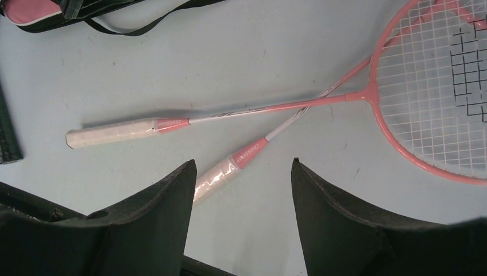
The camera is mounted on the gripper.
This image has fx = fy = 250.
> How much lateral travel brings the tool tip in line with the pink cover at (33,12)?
32.2 centimetres to the left
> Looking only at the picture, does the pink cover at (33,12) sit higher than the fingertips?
yes
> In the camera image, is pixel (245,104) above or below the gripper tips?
above
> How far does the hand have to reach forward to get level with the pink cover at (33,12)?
30.4 centimetres
